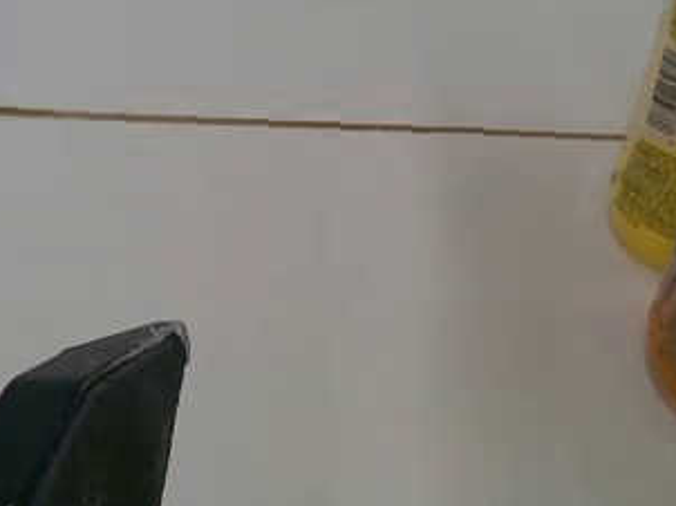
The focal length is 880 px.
1. What's the depth to the spot at pixel 417,422, in millimetres?
244 mm.
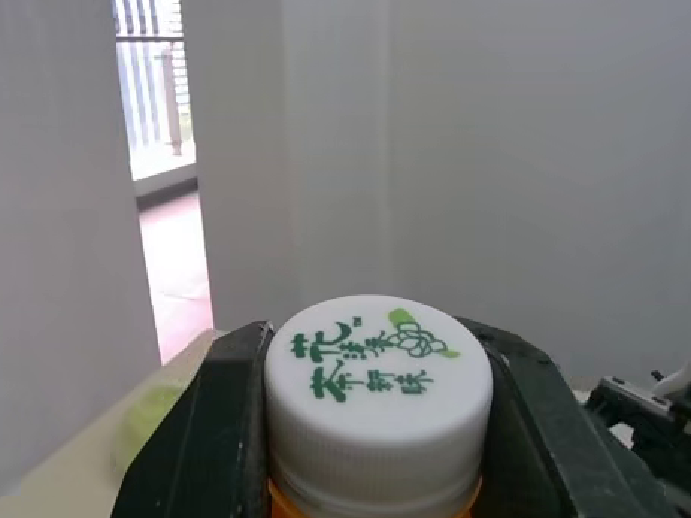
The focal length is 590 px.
2. What's the depth to the spot at pixel 352,378, in millimetres?
75 mm.
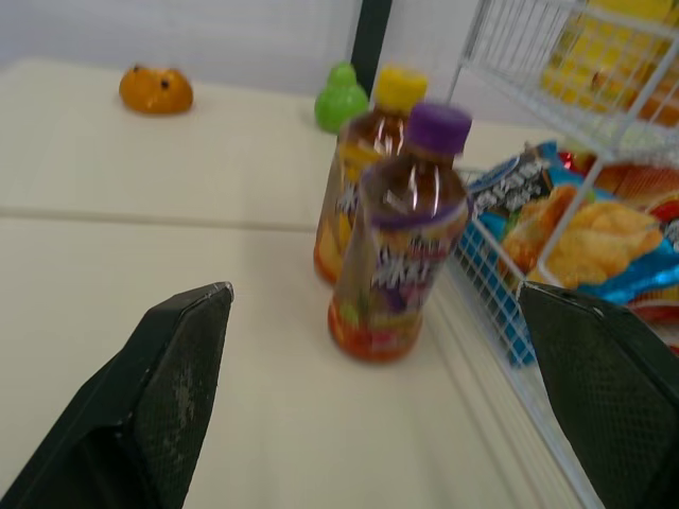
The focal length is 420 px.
3. What's the depth to the spot at pixel 311,351, in millimetres?
271 mm.
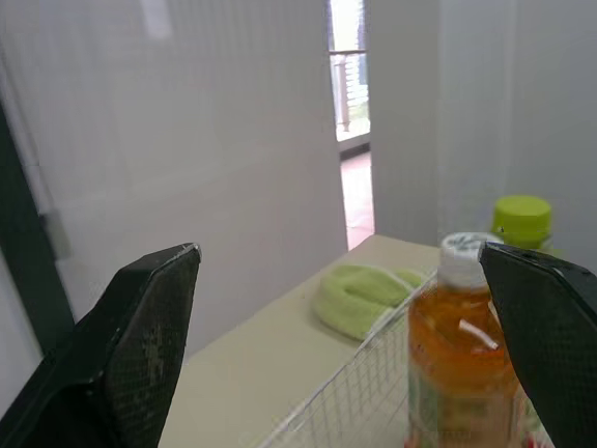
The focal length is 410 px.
4. What's the depth to the spot at pixel 39,189, in millimetres?
563 mm.
